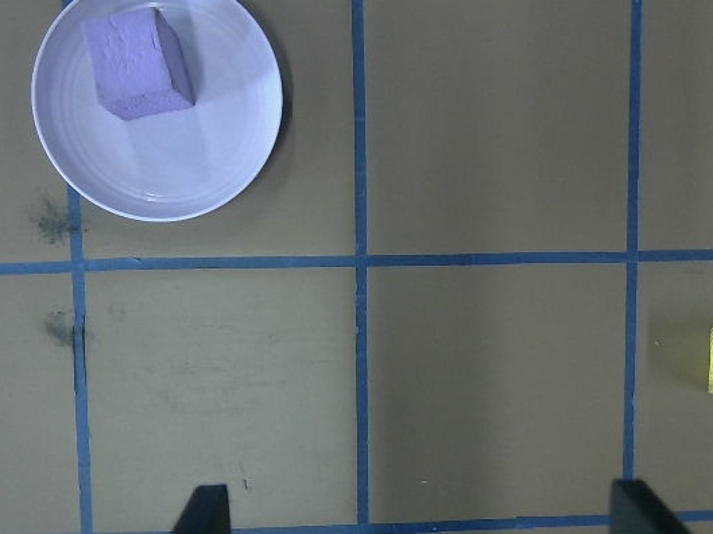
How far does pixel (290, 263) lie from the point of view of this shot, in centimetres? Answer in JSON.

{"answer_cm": 54.0}

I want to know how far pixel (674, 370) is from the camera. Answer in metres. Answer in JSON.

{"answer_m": 0.555}

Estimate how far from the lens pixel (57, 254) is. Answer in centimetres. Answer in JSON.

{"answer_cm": 53.4}

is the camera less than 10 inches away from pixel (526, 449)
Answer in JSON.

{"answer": false}

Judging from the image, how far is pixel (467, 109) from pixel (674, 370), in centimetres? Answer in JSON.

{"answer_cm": 29.9}

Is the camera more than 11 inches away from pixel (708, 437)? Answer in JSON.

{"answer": true}

